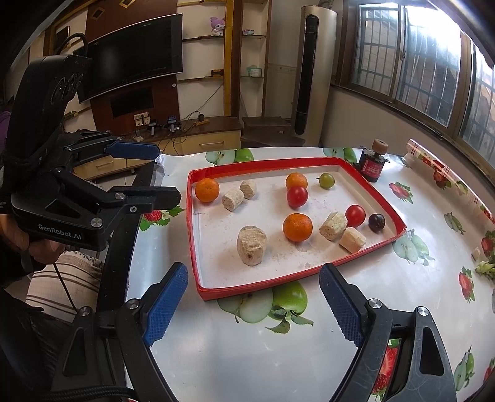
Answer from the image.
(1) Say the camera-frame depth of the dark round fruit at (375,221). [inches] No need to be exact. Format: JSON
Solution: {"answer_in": 9}
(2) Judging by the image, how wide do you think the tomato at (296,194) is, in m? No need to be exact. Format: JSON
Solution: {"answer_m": 0.03}
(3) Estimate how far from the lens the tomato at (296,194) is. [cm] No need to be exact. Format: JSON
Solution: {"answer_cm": 26}
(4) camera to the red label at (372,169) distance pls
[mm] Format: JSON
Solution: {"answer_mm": 339}
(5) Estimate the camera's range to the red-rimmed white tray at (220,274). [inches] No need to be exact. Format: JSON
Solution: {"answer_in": 8}
